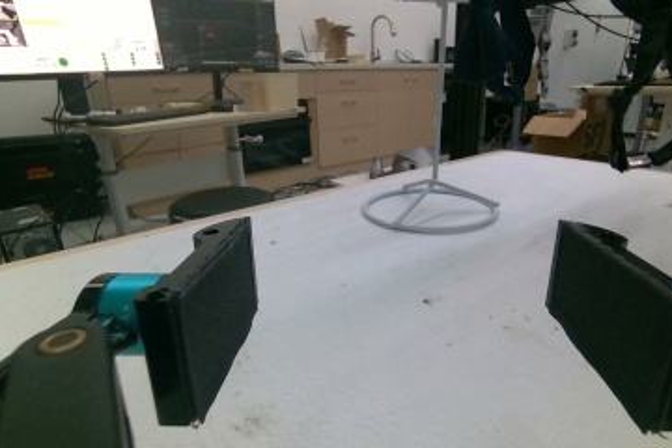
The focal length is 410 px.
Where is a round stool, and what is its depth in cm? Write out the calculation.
Location: (215, 200)
Opposite edges: (169, 210), (268, 191)
Size in the image = √((268 - 169)² + (210 - 191)²) = 101 px
Physical size ≈ 30.3 cm
Depth = focal length × physical size / size in the image = 410 × 30.3 / 101 = 123.0 cm
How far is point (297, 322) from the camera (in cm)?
23.4
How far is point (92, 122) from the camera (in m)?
1.292
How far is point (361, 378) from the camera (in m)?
0.189
